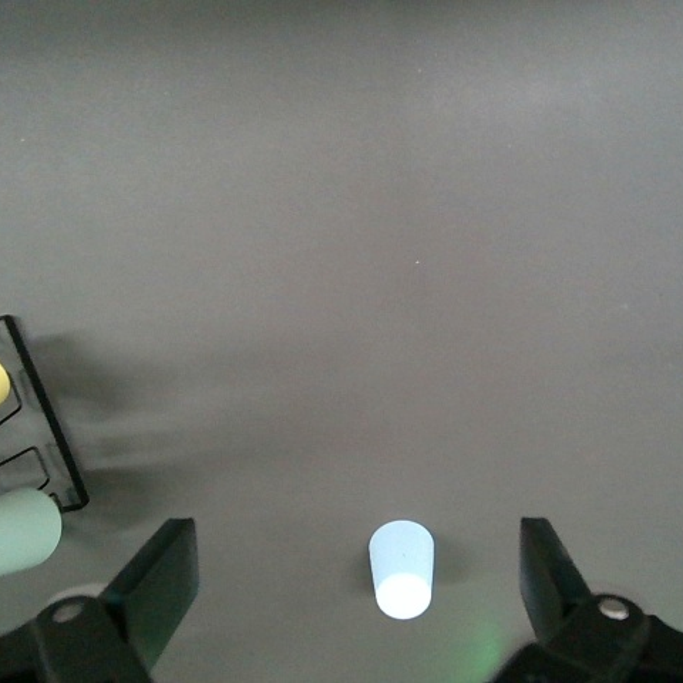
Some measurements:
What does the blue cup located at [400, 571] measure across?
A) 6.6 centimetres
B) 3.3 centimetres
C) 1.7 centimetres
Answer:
A
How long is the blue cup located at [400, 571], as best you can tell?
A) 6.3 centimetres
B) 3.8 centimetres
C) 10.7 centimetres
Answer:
C
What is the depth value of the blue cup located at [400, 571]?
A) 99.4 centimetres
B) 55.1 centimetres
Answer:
B
